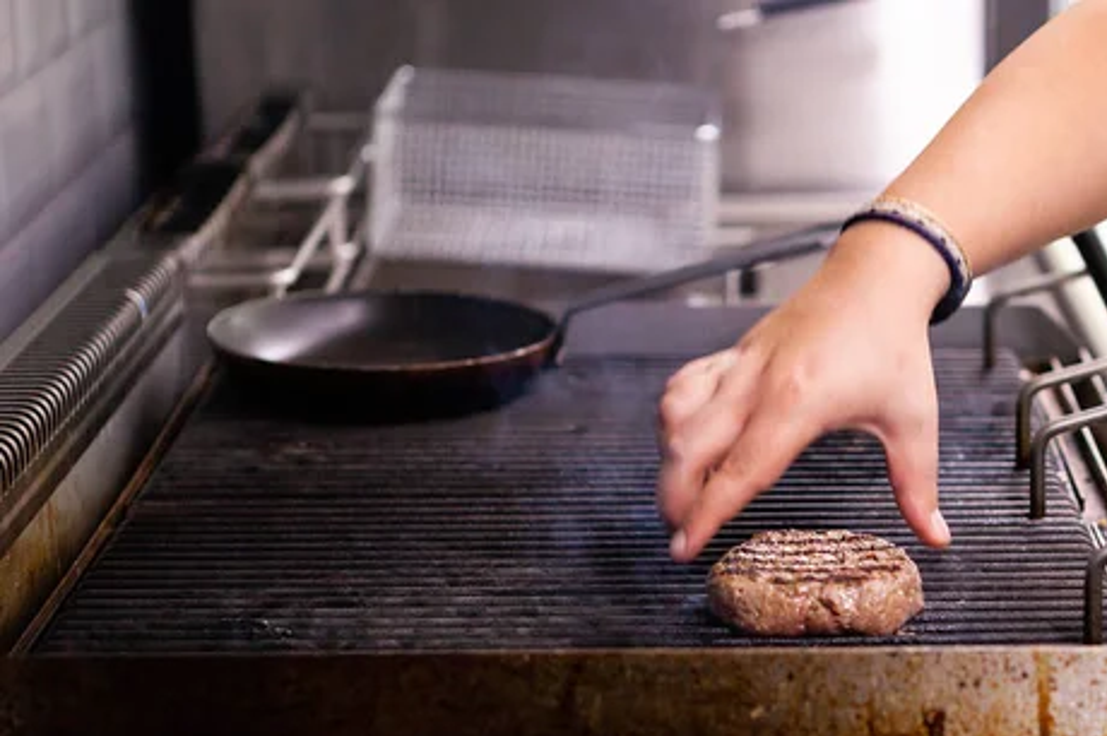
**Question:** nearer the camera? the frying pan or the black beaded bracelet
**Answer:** black beaded bracelet

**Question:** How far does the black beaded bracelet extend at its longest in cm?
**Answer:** 6

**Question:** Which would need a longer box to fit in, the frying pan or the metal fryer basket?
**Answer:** frying pan

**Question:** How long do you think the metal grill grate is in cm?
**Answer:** 54

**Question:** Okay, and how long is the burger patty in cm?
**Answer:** 11

